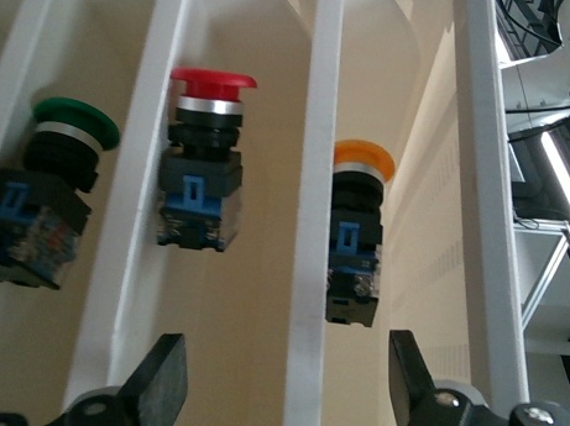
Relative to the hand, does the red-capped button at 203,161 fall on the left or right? left
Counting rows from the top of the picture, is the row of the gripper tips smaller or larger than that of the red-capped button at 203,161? larger
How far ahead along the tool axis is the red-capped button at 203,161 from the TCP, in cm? 4.3 cm
